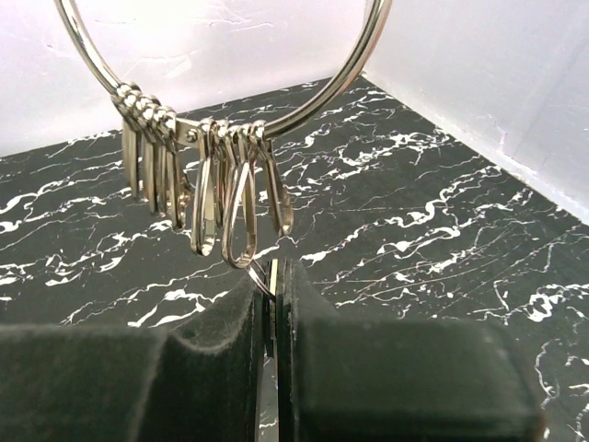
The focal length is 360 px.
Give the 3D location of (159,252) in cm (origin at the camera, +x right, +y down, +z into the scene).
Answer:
(-15.7, 3.3, 42.0)

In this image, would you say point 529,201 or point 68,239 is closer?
point 68,239

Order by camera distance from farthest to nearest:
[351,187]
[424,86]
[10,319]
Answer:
[424,86] → [351,187] → [10,319]

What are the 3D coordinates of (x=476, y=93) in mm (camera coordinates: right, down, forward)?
(300, -217, 595)

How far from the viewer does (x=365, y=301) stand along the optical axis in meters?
0.387

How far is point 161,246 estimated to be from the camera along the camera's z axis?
426 millimetres

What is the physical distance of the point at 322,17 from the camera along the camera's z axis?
69.4cm

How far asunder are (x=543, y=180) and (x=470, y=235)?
189 millimetres

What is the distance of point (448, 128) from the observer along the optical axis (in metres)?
0.638

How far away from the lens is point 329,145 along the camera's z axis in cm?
58.6

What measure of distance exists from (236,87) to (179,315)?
47.1 cm

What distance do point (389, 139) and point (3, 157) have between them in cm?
59.5

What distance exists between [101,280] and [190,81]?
0.399 metres

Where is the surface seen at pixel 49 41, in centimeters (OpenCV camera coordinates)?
(-34.3, -25.5, 50.0)

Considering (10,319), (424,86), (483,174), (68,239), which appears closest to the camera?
(10,319)

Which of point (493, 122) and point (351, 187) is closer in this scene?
point (351, 187)

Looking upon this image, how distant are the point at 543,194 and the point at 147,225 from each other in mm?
556

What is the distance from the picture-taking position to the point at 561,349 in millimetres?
359

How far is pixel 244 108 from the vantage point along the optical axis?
65.5cm

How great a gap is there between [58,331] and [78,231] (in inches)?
18.38

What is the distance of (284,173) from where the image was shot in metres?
0.529

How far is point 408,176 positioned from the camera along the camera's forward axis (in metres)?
0.540

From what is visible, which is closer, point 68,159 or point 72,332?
point 72,332
